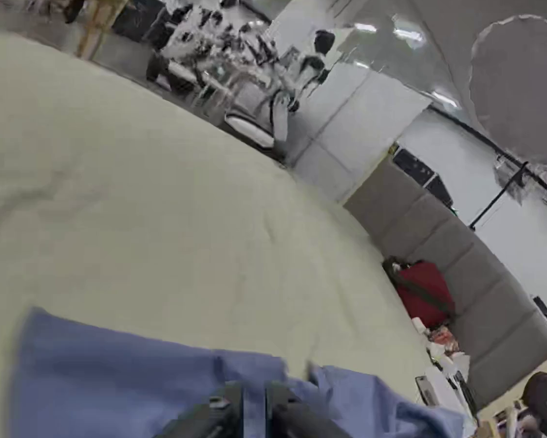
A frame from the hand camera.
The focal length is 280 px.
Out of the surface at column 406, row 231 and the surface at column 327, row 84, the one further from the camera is the surface at column 327, row 84.
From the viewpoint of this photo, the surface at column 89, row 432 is 0.10 m away.
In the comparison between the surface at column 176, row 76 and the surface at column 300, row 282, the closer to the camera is the surface at column 300, row 282.
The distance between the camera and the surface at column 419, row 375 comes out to 0.49 m.
